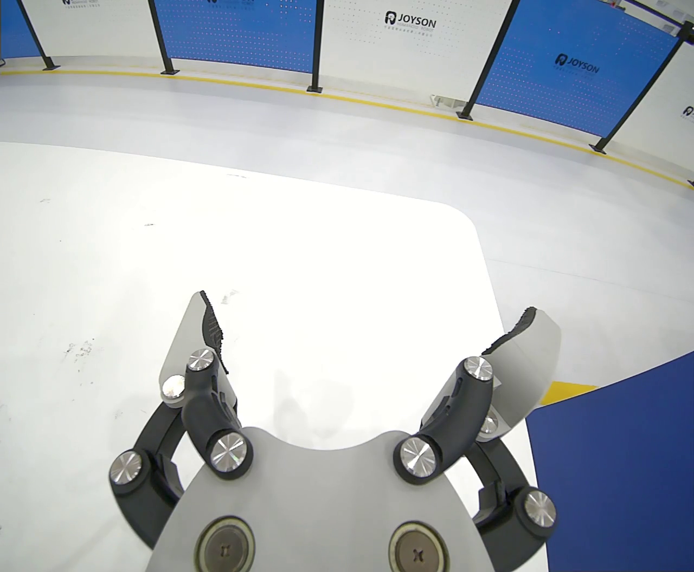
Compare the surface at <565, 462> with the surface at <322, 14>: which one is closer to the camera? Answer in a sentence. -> Between the surface at <565, 462> and the surface at <322, 14>, the lens is nearest to the surface at <565, 462>.
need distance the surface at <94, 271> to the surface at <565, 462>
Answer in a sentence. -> The distance of the surface at <94, 271> from the surface at <565, 462> is about 1035 millimeters.
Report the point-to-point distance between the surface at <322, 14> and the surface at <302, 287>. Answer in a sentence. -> Measured in 3D, the distance from the surface at <322, 14> to the surface at <302, 287> is 2625 millimeters.
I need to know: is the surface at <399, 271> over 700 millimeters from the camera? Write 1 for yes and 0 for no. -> 0
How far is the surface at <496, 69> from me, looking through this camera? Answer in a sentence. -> The range from the camera to the surface at <496, 69> is 1952 millimeters.
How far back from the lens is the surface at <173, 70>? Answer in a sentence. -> The surface at <173, 70> is at a depth of 2207 millimeters.
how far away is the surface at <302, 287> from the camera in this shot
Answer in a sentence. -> The surface at <302, 287> lies at roughly 293 millimeters from the camera.
